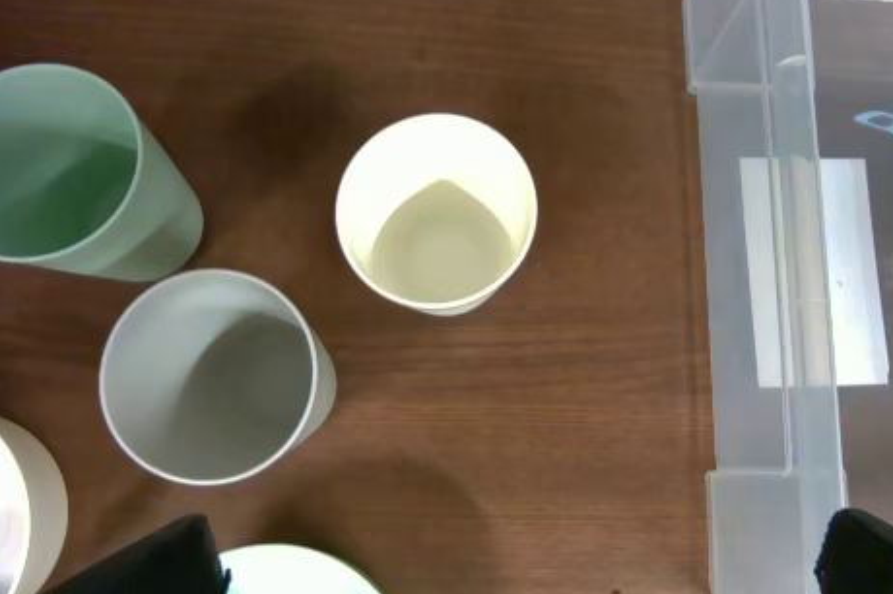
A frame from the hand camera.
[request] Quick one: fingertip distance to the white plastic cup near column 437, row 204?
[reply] About 0.242 m.
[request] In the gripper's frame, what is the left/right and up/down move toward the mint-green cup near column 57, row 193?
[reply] Left 0.215 m, up 0.000 m.
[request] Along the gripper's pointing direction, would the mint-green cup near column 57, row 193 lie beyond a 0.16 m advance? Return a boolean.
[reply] True
